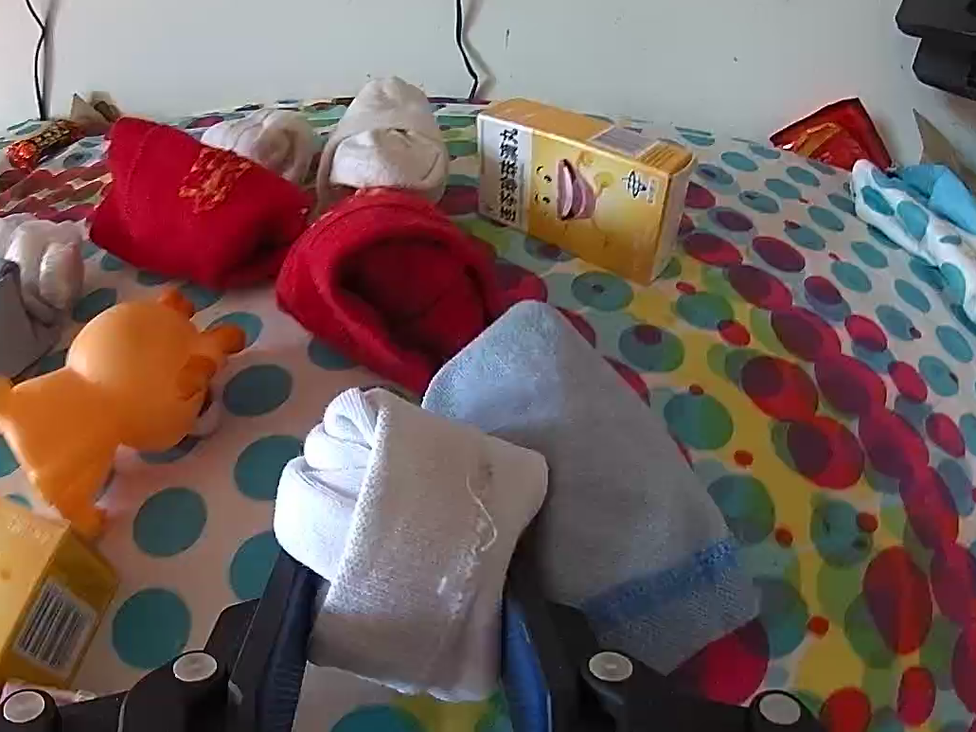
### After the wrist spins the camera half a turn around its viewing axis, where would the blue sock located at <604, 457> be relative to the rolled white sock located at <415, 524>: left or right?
left

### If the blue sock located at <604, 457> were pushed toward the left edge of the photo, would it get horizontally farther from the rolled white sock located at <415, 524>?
no

